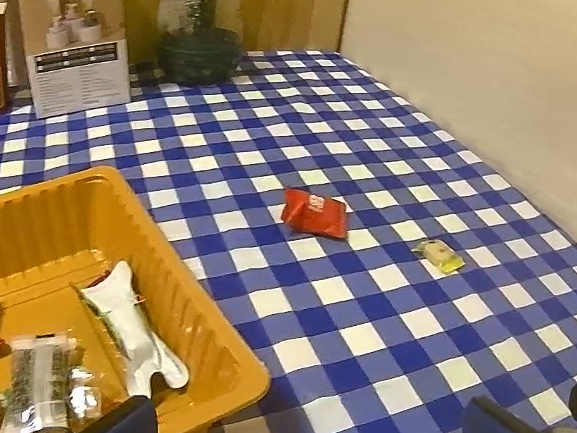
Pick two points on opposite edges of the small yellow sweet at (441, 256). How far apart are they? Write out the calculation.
Real size ≈ 4.5 cm
Edges: (421, 241), (458, 270)
Size in pixels = √((458 - 421)² + (270 - 241)²) = 47 px
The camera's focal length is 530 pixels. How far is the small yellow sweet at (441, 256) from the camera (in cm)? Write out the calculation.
Depth = focal length · real size / size in pixels = 530 · 4.5 / 47 = 50.7 cm
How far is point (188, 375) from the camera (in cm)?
33.9
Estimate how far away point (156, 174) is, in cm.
53.9
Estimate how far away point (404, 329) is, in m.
0.414
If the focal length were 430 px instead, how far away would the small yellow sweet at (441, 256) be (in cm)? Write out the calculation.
Depth = focal length · real size / size in pixels = 430 · 4.5 / 47 = 41.2 cm
